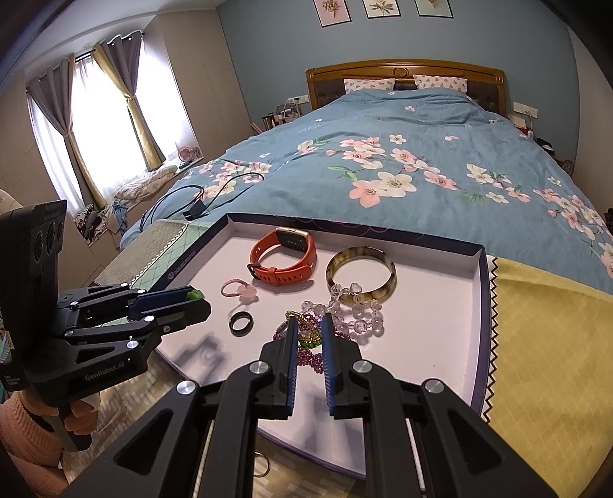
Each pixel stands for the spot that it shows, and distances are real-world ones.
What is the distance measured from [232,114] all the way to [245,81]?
457mm

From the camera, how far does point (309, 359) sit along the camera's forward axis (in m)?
0.160

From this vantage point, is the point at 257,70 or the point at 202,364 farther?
the point at 257,70

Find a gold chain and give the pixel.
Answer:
(303, 330)

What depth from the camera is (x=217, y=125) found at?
211.7 centimetres

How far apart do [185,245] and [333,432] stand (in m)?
0.318

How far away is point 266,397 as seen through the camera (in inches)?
2.52

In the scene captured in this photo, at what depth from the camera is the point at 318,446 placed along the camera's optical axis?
115 millimetres

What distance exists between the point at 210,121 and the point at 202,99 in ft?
0.946

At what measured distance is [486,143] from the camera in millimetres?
654

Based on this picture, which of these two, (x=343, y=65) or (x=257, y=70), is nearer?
(x=343, y=65)

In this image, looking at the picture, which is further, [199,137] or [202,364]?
[199,137]

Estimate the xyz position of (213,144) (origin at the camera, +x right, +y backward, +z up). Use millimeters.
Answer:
(-1019, -2170, 1307)

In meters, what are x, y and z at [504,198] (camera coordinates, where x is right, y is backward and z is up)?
(0.453, -0.386, 0.155)

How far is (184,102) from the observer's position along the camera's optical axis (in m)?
1.682

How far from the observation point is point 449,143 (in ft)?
2.224

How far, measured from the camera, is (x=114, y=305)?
142 millimetres

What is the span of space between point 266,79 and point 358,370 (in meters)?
2.865
